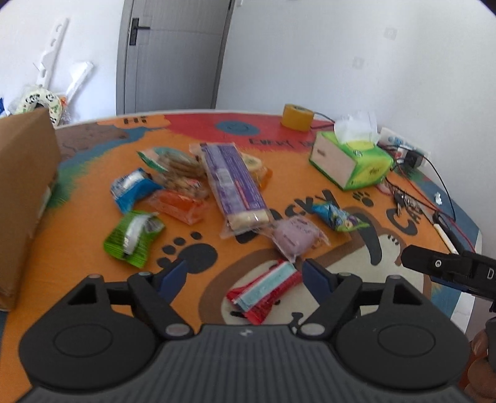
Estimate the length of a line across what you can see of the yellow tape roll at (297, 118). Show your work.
Actual size: about 7.3 cm
Edge pixels: (282, 114), (312, 122)
Apparent size = sqrt((312 - 282)^2 + (122 - 114)^2) = 31 px
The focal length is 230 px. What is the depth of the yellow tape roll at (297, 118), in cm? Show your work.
Depth = focal length * actual size / apparent size = 230 * 7.3 / 31 = 54.2 cm
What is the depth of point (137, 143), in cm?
33.6
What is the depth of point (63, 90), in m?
1.112
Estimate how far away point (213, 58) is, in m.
1.591
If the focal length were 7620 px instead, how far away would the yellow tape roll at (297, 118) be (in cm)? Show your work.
Depth = focal length * actual size / apparent size = 7620 * 7.3 / 31 = 1794.4 cm
